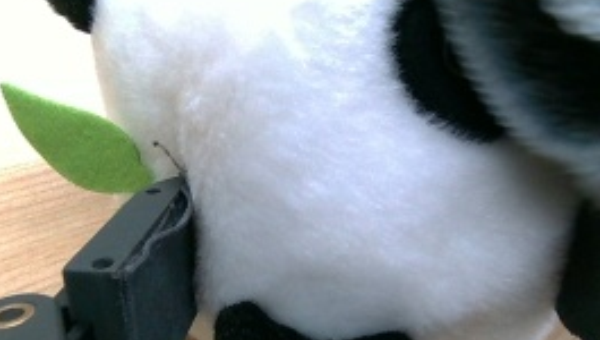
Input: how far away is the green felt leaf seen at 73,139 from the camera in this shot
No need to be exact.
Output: 11 cm
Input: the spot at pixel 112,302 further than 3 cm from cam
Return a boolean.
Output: true
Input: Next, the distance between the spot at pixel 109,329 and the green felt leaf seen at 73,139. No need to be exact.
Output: 5 cm
